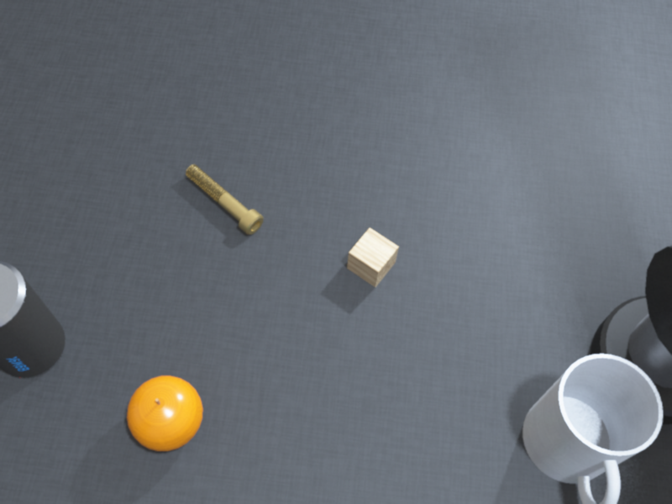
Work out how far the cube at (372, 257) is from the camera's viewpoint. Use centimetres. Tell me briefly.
Roughly 73.1 centimeters from the viewpoint.
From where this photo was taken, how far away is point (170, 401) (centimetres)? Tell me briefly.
Roughly 63.3 centimeters from the viewpoint.
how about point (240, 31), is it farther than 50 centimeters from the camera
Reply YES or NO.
YES
